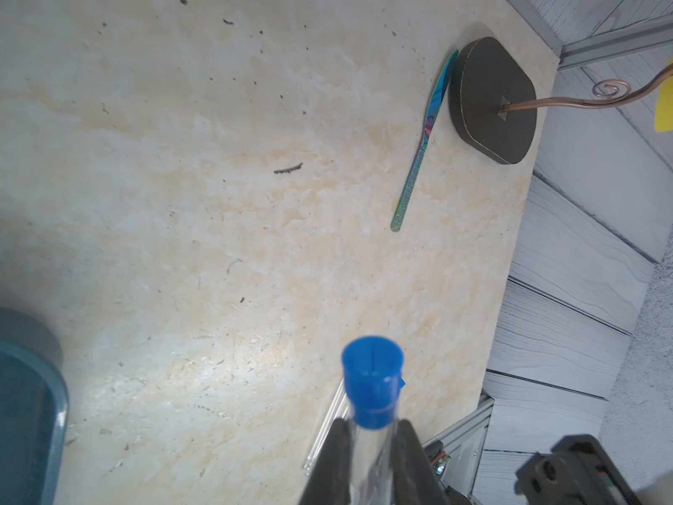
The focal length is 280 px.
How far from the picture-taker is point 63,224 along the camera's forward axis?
20.4 centimetres

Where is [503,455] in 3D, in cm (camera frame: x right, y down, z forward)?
(42.6, 48.4, 65.9)

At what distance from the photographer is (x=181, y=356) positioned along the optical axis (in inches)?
10.17

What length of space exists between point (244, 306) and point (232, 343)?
1.38 inches

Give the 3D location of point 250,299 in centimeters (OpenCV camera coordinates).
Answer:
(-8.2, 4.4, 28.1)

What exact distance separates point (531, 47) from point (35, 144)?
1.982ft

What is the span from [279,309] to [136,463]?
0.563ft

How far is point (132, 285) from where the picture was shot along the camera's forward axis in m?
0.23

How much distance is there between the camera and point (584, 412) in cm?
52.1

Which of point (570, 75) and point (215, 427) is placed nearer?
point (215, 427)

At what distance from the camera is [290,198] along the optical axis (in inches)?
11.12

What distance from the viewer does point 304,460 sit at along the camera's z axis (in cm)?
36.4

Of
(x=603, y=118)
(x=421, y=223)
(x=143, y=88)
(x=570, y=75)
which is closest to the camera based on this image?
(x=143, y=88)

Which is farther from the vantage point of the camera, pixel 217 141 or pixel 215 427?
pixel 215 427

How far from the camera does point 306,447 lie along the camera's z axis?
36.2 cm

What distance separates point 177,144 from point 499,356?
752 mm

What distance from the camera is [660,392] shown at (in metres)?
0.43
